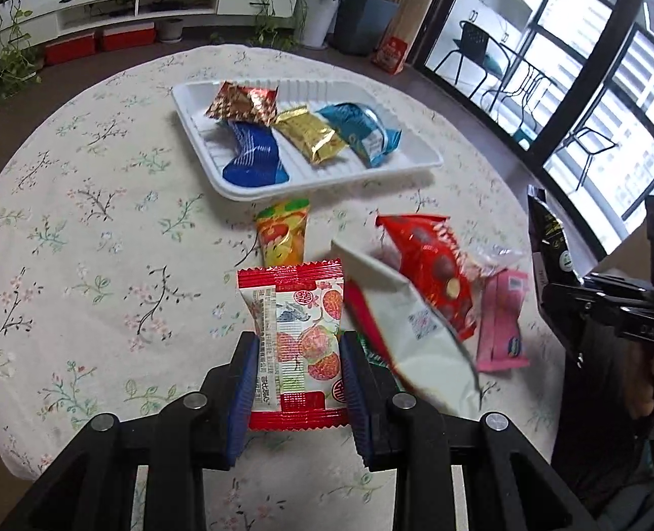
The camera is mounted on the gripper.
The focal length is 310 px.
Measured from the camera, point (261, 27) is 1.529 m away.
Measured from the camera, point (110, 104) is 0.268 m away.
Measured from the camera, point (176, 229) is 0.207 m away.
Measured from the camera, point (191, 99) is 0.286 m away.
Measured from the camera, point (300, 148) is 0.308 m away.
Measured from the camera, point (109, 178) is 0.212 m away.
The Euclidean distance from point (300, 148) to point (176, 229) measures 0.161 m.
